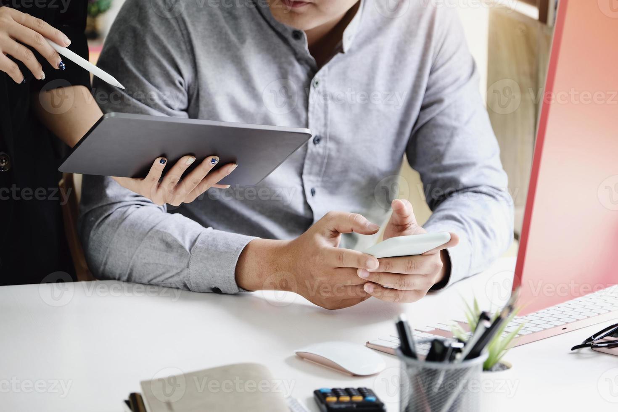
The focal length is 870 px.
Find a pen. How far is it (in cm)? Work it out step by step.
Position in the image: (85, 64)
Endpoints: (45, 39), (123, 88)
Size in pixels = sqrt((123 - 45)**2 + (88 - 39)**2) = 92 px
Physical size ~ 11.6 cm
Distance = focal length * physical size / size in pixels = 870 * 11.6 / 92 = 109.7 cm
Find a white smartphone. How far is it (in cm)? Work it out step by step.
Position in the image: (408, 244)
Endpoints: (363, 252), (450, 237)
Size in pixels = sqrt((450 - 363)**2 + (252 - 237)**2) = 88 px
Physical size ~ 10.0 cm
Distance = focal length * physical size / size in pixels = 870 * 10.0 / 88 = 98.9 cm
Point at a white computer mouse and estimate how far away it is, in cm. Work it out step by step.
Position in the image: (344, 357)
Endpoints: (294, 351), (386, 365)
Size in pixels = sqrt((386 - 294)**2 + (365 - 351)**2) = 93 px
Physical size ~ 9.7 cm
Distance = focal length * physical size / size in pixels = 870 * 9.7 / 93 = 90.7 cm
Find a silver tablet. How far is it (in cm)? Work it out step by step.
Position in the image: (178, 141)
Endpoints: (73, 148), (310, 137)
Size in pixels = sqrt((310 - 73)**2 + (148 - 137)**2) = 237 px
Physical size ~ 29.3 cm
Distance = focal length * physical size / size in pixels = 870 * 29.3 / 237 = 107.6 cm
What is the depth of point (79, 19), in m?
1.313
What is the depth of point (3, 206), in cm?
126.8
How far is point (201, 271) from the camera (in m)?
1.135
